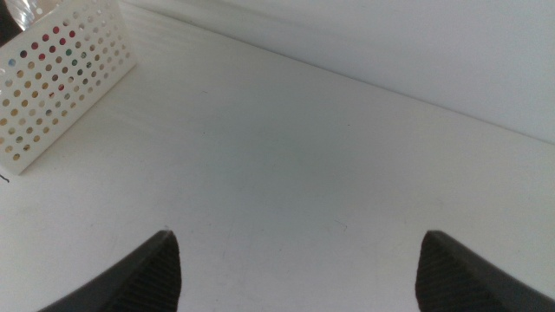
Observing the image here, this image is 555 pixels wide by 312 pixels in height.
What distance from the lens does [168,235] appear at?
11.2 centimetres

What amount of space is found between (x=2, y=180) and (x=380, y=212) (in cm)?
46.9

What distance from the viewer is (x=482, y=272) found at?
9.0cm

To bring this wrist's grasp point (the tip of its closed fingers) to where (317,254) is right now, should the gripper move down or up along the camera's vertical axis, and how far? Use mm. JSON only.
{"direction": "down", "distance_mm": 75}

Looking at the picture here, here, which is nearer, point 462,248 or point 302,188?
point 462,248

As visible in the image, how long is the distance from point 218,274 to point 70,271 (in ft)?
0.522

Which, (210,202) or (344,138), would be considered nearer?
(210,202)

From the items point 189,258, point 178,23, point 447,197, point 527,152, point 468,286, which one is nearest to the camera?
point 468,286

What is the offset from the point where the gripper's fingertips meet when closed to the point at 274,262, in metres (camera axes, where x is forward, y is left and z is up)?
(0.302, 0.010, -0.083)

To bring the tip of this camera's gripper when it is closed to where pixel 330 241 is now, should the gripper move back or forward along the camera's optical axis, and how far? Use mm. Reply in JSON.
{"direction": "forward", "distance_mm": 314}

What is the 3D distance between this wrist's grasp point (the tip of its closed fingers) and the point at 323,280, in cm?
30.5

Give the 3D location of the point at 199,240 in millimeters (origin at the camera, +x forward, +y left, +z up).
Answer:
(437, 86, -94)

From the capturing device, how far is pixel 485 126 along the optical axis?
1.714ft

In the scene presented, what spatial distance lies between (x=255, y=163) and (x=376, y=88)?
8.64 inches

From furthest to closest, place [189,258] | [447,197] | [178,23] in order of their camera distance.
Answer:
[178,23] > [447,197] > [189,258]

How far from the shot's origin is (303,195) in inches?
18.53

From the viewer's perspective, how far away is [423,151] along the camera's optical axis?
1.656 feet

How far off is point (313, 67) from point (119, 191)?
1.083 ft

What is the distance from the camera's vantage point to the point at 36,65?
454 mm

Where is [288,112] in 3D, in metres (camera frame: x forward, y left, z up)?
(0.552, -0.015, 0.061)

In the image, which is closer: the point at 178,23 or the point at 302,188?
the point at 302,188

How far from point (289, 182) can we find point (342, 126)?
0.389 feet

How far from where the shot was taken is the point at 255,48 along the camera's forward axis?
628mm

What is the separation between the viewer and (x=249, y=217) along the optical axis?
1.482 ft

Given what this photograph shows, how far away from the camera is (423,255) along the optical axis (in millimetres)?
114

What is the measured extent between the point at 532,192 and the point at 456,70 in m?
0.170

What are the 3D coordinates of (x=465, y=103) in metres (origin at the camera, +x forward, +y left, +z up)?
(0.524, -0.249, 0.069)
